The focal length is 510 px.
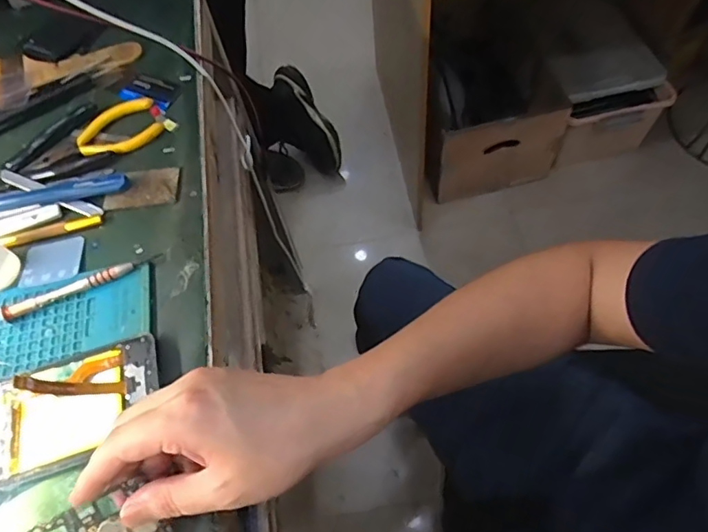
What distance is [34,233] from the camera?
41.2 centimetres

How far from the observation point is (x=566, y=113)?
1.137 m

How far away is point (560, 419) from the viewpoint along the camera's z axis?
0.525 meters

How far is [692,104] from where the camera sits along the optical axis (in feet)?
3.995

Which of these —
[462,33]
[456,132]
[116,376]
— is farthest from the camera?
[462,33]

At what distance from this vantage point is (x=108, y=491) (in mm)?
293

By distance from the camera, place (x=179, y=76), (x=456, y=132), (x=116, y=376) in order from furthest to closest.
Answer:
(x=456, y=132) > (x=179, y=76) > (x=116, y=376)

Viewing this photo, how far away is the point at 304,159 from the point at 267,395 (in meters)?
1.148

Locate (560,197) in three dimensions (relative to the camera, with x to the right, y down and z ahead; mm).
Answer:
(553, -182, 1362)

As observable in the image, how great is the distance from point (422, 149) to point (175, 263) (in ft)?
2.727

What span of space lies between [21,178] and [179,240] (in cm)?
15.2

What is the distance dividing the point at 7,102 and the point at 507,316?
0.483 m

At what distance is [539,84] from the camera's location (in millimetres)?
1310

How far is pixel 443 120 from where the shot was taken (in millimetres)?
1066

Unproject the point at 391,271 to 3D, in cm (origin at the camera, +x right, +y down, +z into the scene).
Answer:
(5.1, 0.7, 69.5)

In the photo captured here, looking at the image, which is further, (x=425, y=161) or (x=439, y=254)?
(x=439, y=254)

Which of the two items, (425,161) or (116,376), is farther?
(425,161)

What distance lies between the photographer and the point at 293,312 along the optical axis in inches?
47.82

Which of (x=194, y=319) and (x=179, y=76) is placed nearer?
(x=194, y=319)

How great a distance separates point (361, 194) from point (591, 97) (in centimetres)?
60.6

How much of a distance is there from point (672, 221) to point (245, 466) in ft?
4.318

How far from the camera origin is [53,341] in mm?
371

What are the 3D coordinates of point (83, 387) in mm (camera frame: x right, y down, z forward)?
(-167, 75, 324)
